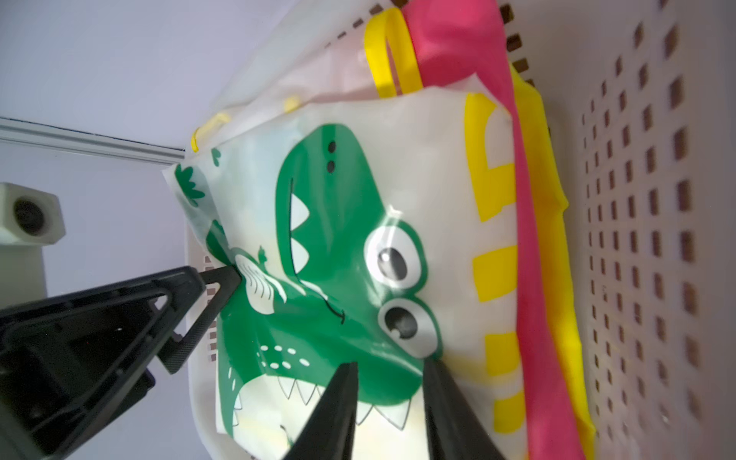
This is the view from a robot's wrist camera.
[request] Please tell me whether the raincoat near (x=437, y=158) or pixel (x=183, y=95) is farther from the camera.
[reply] pixel (x=183, y=95)
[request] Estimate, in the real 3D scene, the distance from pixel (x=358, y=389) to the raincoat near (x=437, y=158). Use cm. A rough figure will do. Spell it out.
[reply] eight centimetres
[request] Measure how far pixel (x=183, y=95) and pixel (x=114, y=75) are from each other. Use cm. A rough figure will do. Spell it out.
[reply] eight centimetres
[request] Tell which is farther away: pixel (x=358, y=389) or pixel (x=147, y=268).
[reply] pixel (x=147, y=268)
